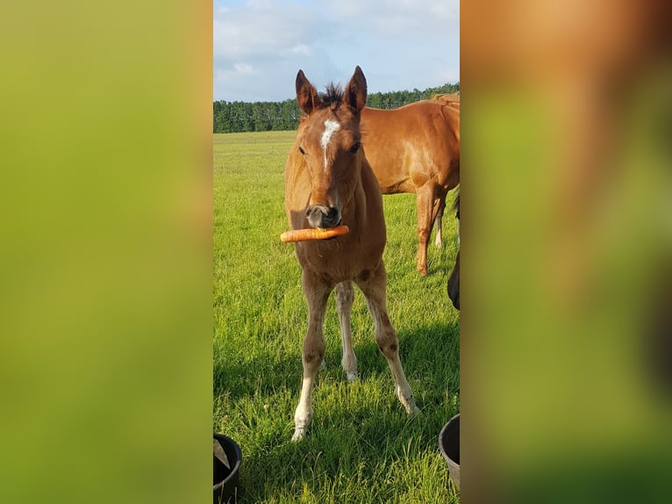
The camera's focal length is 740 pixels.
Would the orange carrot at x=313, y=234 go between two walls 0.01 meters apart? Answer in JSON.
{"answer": false}
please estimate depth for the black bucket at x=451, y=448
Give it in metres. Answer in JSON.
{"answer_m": 2.23}
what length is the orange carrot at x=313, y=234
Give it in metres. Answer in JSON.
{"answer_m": 0.19}
